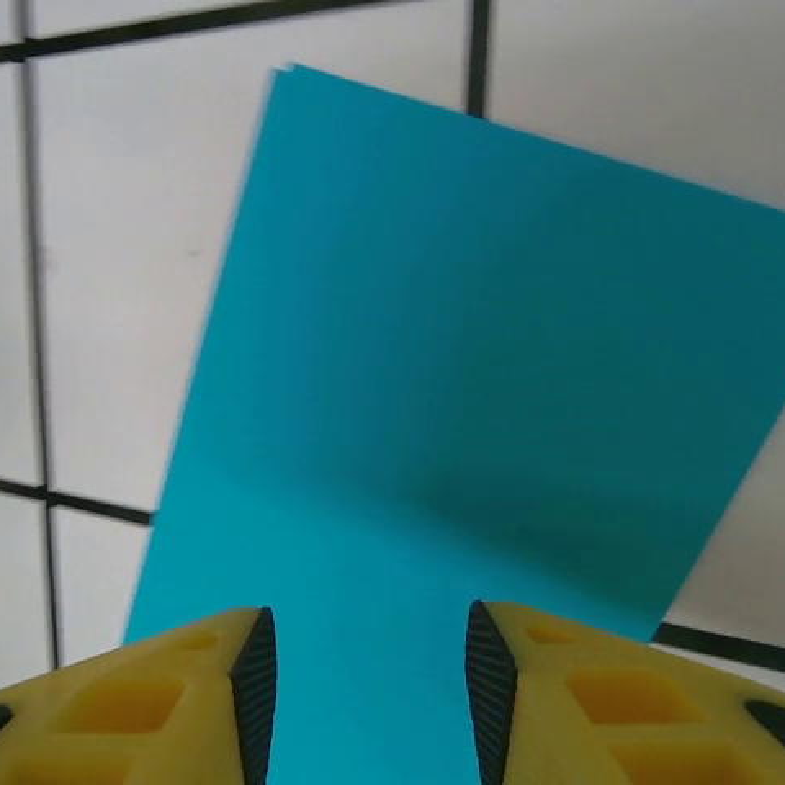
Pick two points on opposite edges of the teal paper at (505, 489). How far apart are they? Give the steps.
Actual size ≈ 9.6 cm
Edge pixels: (191, 397), (701, 547)
Size in the image = sqrt((701 - 191)^2 + (547 - 397)^2) = 532 px
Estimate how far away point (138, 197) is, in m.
0.131
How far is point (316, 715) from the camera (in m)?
0.131
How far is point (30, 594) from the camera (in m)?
0.163
